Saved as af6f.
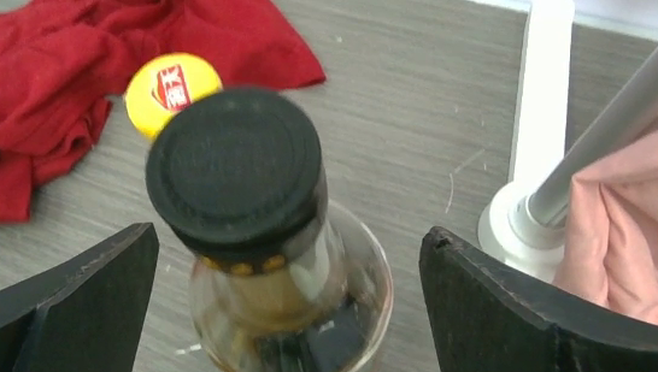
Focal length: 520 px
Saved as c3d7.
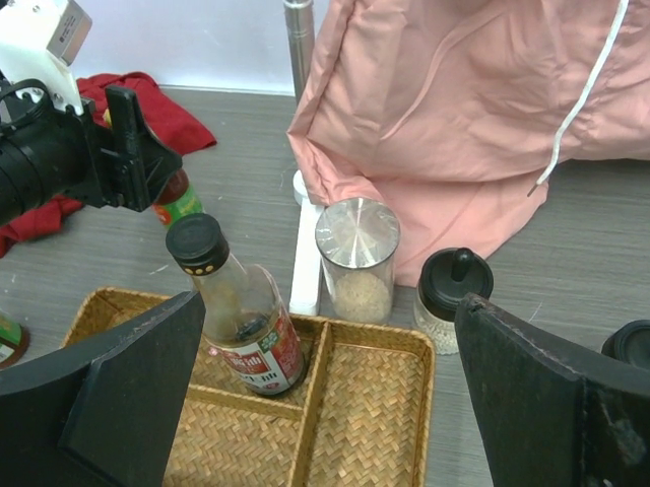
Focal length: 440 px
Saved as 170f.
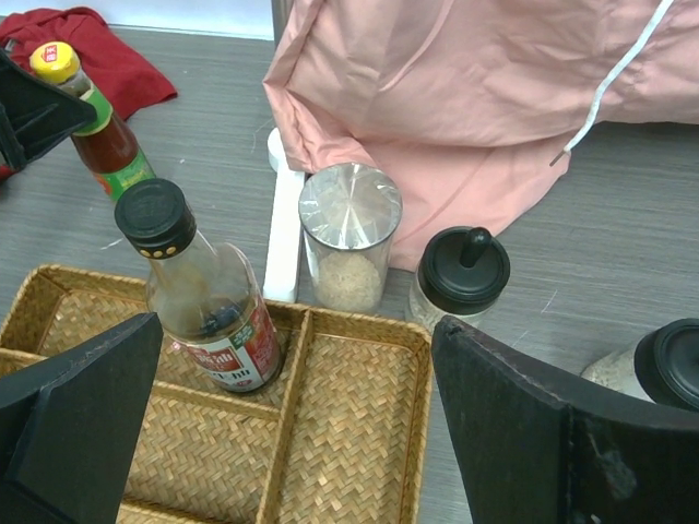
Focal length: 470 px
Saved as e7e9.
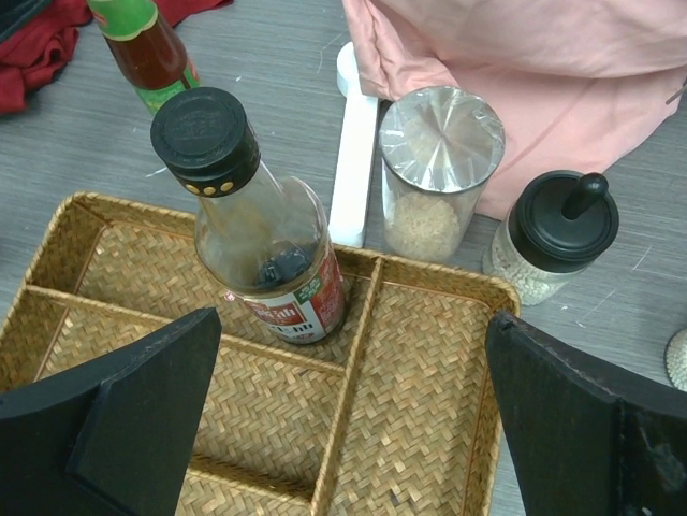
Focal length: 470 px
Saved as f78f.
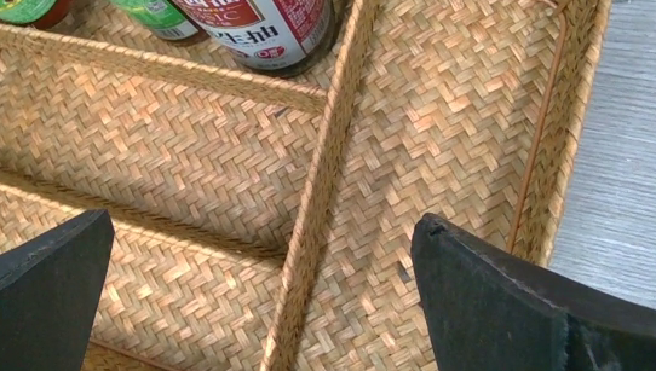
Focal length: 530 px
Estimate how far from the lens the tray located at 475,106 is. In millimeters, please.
289
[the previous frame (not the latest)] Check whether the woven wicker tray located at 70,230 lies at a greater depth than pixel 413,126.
yes
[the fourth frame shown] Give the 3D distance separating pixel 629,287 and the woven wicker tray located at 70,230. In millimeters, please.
453
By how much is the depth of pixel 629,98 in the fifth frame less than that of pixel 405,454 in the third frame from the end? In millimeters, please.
100
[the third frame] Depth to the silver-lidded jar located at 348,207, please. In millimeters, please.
312
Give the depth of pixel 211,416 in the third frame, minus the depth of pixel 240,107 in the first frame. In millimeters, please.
300
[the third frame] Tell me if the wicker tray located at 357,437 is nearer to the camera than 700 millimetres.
yes
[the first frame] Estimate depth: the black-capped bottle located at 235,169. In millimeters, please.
88
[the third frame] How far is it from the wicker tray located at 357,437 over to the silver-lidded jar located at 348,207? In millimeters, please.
196
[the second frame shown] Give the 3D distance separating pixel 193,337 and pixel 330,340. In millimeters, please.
301
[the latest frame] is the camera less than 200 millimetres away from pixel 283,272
no
